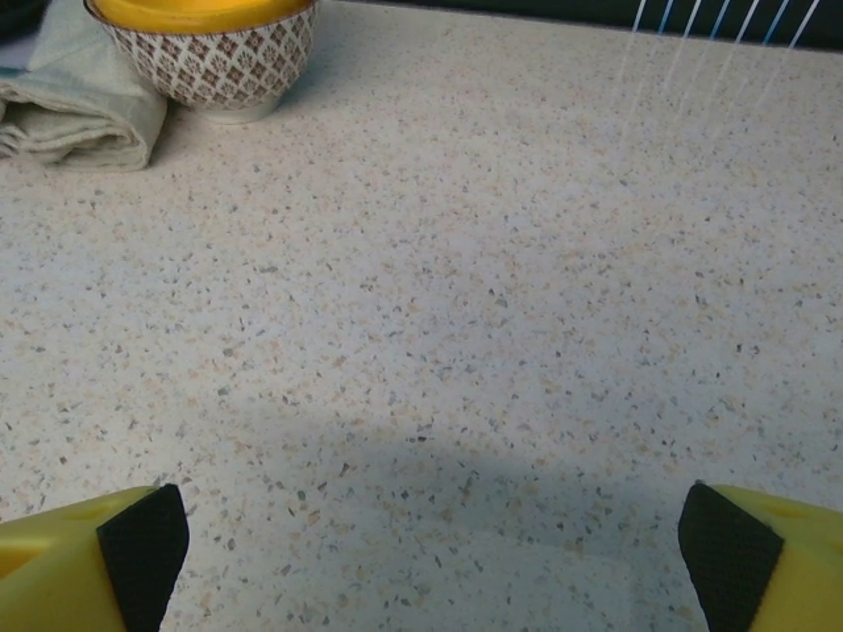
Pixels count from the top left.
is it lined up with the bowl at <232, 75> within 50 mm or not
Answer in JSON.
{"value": false}

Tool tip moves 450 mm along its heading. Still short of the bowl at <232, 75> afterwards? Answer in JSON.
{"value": false}

